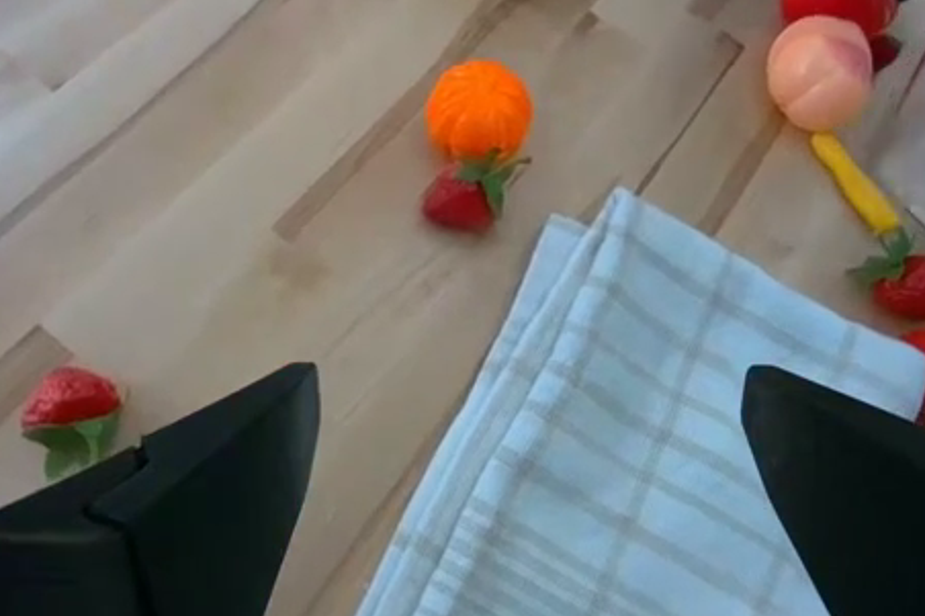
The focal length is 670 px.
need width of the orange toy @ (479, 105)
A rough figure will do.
2 inches

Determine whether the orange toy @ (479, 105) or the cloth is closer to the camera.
The cloth

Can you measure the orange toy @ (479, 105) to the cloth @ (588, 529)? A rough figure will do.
8 inches

